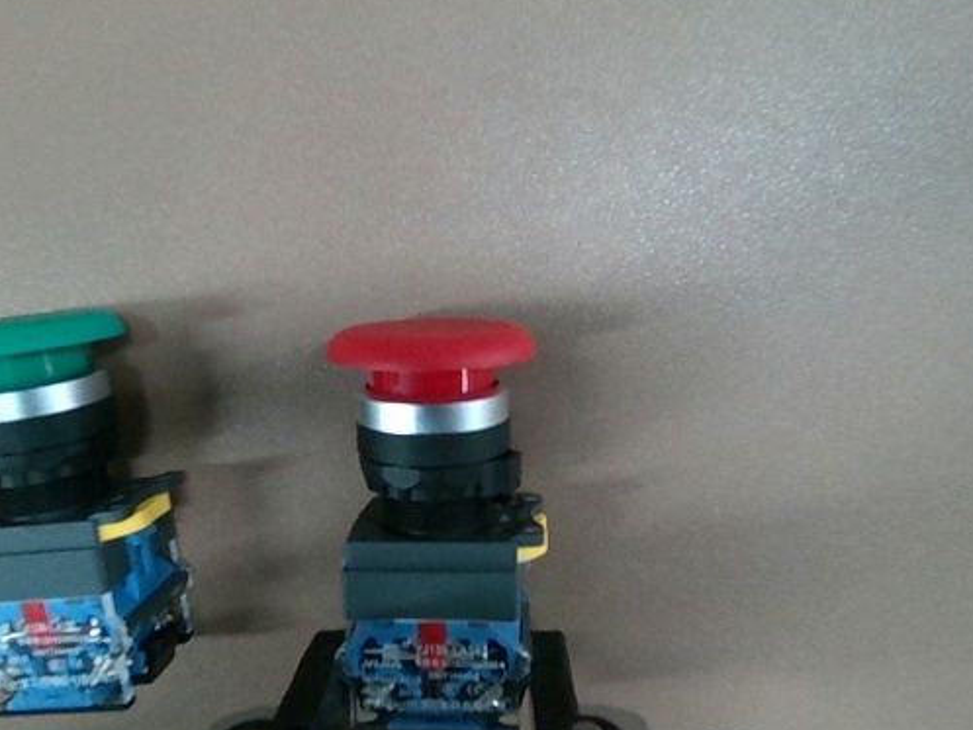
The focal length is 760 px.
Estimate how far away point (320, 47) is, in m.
0.156
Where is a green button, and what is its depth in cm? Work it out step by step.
Pixel: (20, 353)
Edges: (6, 317), (15, 387)
Size in the image = √((15 − 6)² + (387 − 317)²) = 71 px
Real size ≈ 1.4 cm
Distance from the camera = focal length × real size ÷ size in the image = 760 × 1.4 ÷ 71 = 15.0 cm
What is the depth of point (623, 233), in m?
0.158
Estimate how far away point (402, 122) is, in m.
0.157
